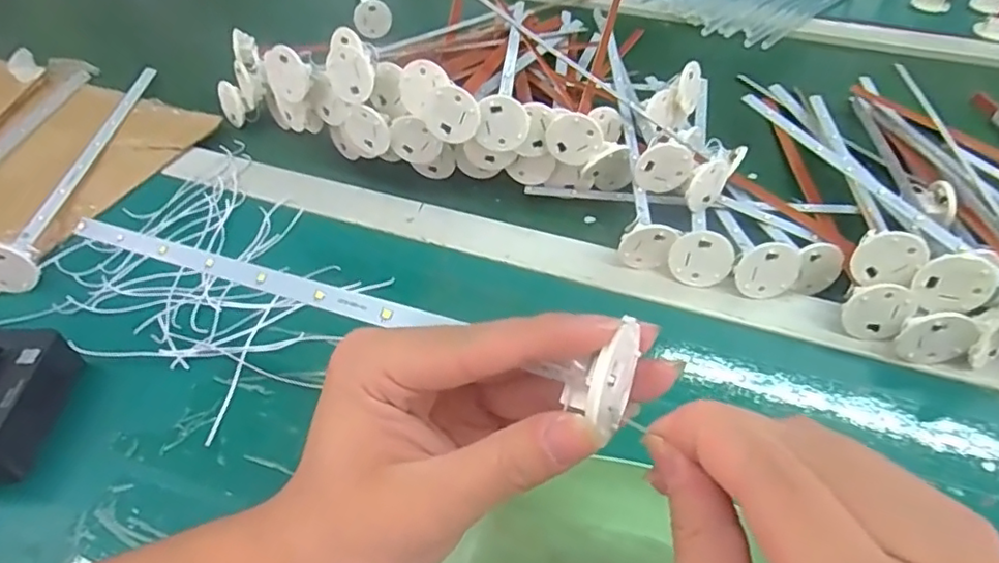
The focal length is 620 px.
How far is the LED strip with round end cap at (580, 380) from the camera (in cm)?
25.0
